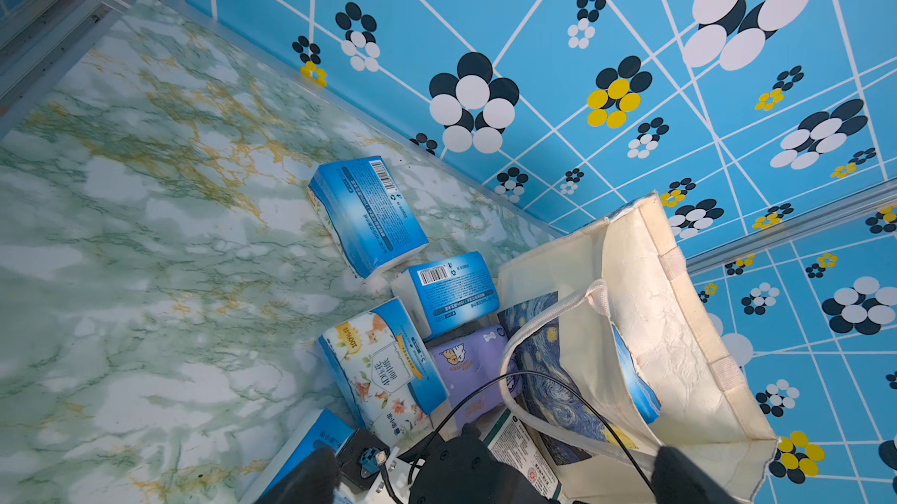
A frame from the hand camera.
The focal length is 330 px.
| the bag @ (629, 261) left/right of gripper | Right |
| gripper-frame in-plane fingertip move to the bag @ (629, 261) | Right 20 cm, down 11 cm |
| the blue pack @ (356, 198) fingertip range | 38 cm |
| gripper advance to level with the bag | 37 cm |
